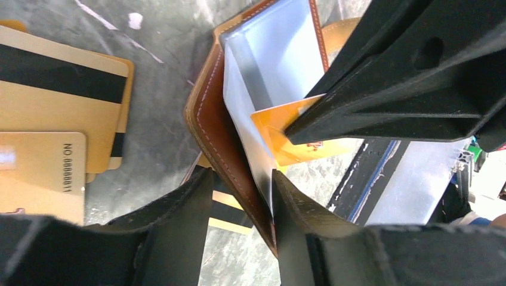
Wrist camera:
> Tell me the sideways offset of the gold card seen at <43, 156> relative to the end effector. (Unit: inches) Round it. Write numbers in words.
left: three inches
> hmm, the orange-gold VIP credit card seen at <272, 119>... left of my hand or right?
right
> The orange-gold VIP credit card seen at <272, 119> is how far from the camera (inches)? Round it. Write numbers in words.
five inches
